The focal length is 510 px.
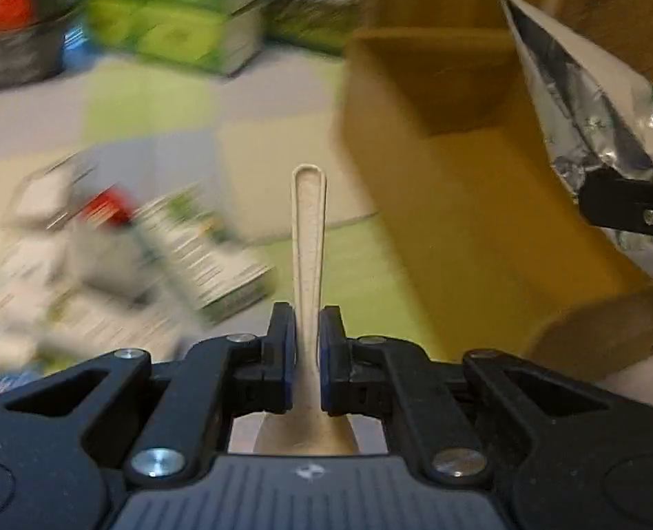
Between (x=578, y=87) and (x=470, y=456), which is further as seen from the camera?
(x=578, y=87)

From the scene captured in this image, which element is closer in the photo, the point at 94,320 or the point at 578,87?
the point at 578,87

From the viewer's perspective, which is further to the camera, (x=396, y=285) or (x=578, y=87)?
(x=396, y=285)

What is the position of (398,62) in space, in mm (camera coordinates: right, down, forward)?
(72, -196, 473)

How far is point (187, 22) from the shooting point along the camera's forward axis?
551 millimetres

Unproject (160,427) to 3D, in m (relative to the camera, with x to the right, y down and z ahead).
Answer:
(-0.024, 0.025, 0.071)

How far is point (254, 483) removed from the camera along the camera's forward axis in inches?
2.41

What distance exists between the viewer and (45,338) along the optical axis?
11.92 inches

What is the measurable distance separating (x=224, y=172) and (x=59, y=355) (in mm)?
244

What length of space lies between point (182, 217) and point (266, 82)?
0.914 ft

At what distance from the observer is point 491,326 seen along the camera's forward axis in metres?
0.291

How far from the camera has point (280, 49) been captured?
662mm

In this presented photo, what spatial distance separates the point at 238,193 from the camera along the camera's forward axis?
0.471 metres

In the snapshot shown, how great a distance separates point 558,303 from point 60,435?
0.436 metres

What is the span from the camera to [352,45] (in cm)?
43.5

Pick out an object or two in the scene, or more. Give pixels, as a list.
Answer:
- beige spoon (310, 228)
- open cardboard box (458, 166)

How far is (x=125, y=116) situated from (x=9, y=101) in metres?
0.170

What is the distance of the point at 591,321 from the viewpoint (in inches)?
10.03
